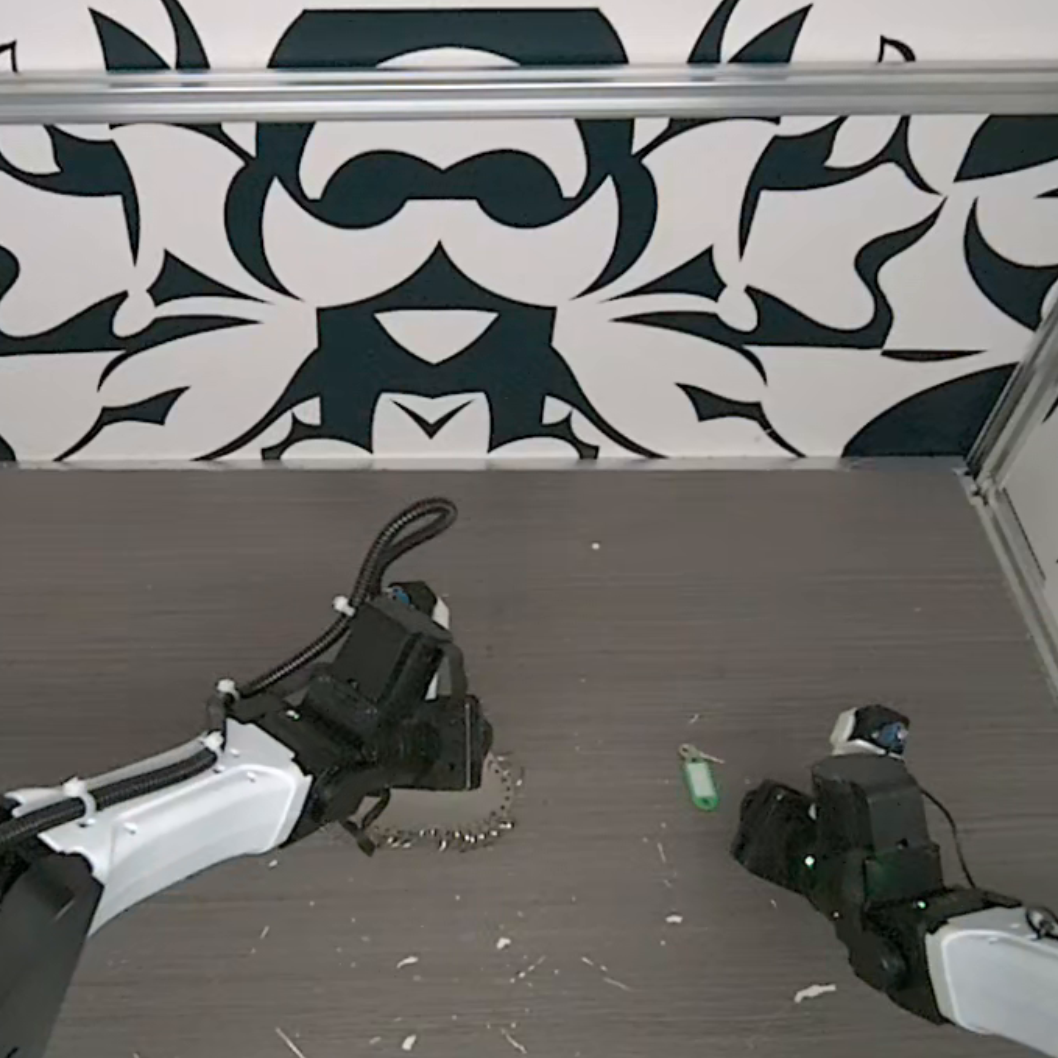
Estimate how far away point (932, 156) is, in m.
1.03
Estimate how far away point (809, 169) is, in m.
1.04
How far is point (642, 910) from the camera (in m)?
0.93
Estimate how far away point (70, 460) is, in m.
1.29
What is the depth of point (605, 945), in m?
0.91
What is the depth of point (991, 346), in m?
1.18
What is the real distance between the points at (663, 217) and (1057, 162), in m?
0.34
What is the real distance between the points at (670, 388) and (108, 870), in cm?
88.7
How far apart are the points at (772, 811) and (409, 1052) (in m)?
0.32
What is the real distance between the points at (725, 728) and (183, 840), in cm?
61.8
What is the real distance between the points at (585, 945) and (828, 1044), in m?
0.19
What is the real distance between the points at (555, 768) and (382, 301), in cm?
47.7
